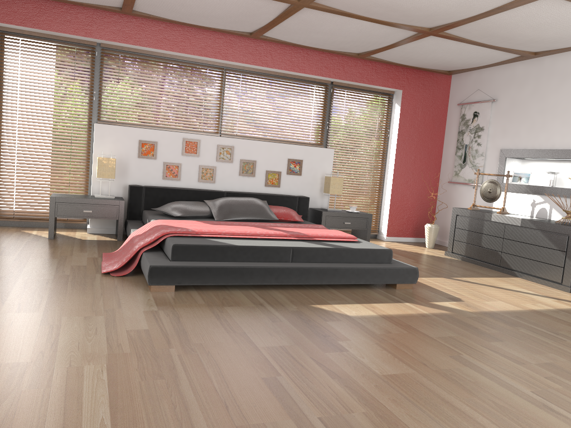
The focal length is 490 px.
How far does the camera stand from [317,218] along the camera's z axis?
240 inches

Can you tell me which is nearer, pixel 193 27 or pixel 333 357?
pixel 333 357

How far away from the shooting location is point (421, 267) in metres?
5.16

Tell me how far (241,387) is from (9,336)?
1.19 m

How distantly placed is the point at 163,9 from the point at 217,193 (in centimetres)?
202

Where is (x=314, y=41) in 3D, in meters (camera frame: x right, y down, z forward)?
(0.33, -1.92, 5.50)

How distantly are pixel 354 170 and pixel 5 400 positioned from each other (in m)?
5.60

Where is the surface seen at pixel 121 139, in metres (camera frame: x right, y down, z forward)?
(-1.81, -0.82, 5.44)

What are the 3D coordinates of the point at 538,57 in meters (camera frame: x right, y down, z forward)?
(2.91, -1.80, 5.69)

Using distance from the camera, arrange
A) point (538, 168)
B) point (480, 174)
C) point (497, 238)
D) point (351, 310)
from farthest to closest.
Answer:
point (480, 174) > point (538, 168) > point (497, 238) > point (351, 310)

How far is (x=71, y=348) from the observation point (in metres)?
2.29

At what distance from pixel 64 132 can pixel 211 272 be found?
3.14 meters

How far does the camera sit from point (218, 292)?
11.4 ft

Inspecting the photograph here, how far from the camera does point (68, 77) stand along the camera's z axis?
17.8 ft

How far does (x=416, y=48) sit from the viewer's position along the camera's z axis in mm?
5477

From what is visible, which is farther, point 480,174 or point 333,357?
point 480,174

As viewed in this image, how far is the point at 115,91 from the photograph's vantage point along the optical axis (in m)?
5.67

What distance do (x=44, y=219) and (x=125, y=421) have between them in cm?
440

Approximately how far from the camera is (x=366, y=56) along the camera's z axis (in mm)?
6128

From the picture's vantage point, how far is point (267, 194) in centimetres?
597

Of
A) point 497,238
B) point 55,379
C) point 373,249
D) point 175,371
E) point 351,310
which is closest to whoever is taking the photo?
point 55,379

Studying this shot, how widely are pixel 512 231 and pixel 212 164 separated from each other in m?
3.41
